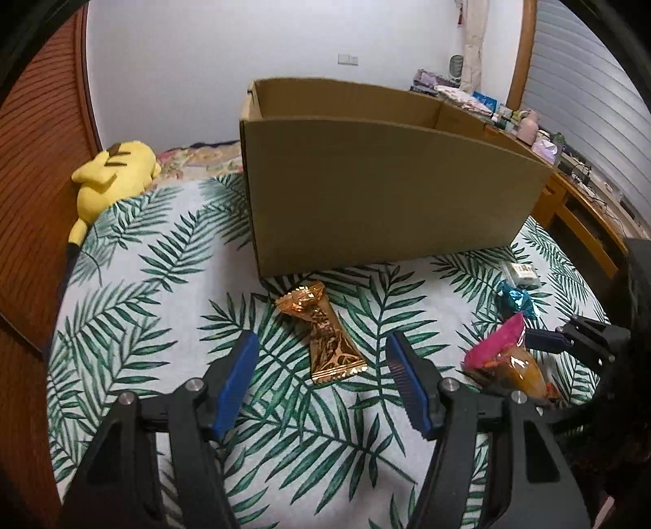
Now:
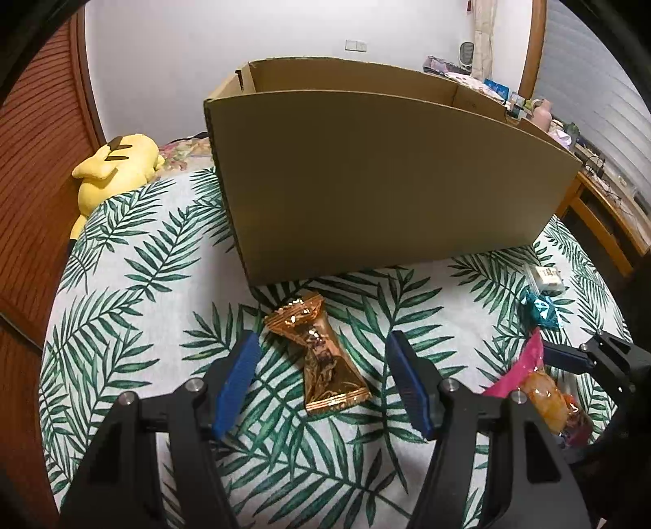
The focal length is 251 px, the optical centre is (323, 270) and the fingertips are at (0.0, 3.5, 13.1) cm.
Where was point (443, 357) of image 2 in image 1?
[427, 337]
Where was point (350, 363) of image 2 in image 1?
[349, 339]
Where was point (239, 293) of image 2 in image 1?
[250, 284]
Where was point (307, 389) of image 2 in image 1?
[313, 360]
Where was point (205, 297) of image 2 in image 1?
[220, 287]
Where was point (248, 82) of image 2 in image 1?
[256, 101]
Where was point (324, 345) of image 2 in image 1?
[327, 321]
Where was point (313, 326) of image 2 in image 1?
[318, 306]
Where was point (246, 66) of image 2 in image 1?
[253, 85]
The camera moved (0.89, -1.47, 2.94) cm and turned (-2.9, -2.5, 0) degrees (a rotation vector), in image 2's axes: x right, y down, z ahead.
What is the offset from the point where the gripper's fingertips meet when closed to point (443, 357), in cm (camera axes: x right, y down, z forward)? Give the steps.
In image 1: (427, 337)
Lens distortion: too large to triangulate
Estimated depth ~ 14.0 cm
Right of the camera ~ 7.7 cm
Down from the camera ~ 5.6 cm
Offset = (right, down, depth) - fingertips = (7.7, 5.6, 14.0) - (0.0, 3.5, 13.1) = (7.7, 2.1, 0.9) cm
Between the fingers? no
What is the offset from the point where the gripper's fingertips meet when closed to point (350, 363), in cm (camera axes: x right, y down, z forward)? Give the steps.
In image 1: (349, 339)
Lens distortion: too large to triangulate
Estimated depth ~ 13.1 cm
Right of the camera ~ 1.5 cm
Down from the camera ~ 5.1 cm
Offset = (right, down, depth) - fingertips = (1.5, 5.1, 13.1) - (0.0, 3.5, 13.1) = (1.5, 1.6, 0.0) cm
Between the fingers? maybe
